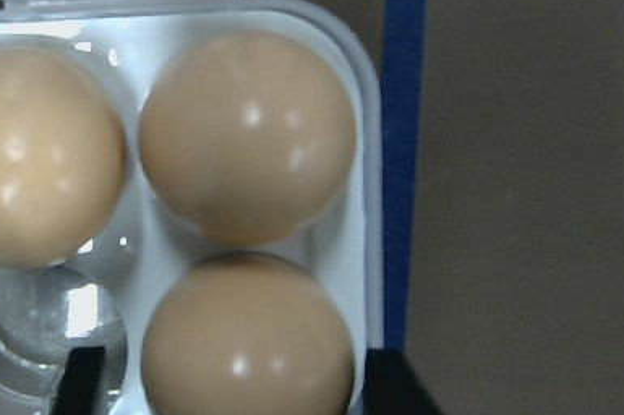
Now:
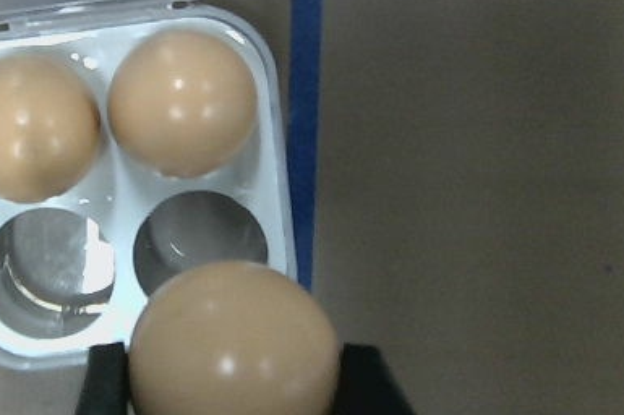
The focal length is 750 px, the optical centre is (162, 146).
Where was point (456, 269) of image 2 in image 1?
[590, 339]
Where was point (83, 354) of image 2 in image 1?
out of view
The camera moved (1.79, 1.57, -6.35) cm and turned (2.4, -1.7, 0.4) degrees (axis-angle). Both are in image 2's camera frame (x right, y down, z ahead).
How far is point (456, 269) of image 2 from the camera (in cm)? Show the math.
Match in image 1: (590, 339)
Lens distortion: small
With the camera's turn undone = (590, 339) rotated by (-2.4, 1.7, -0.4) degrees = (627, 373)
Parallax in x = 627 - 456 = 171 px
Pixels from centre = 627 - 162 = 465 px
Depth = (focal length * move right - pixels from centre * move ahead) / parallax = (750 * 1.79 - 465 * (-6.35)) / 171 = (1342.5 - (-2952.75)) / 171 = 4295.25 / 171 = 25.1 cm
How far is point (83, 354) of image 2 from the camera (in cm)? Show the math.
Match in image 1: out of view, so can't triangulate
Estimated depth ≈ 22.8 cm
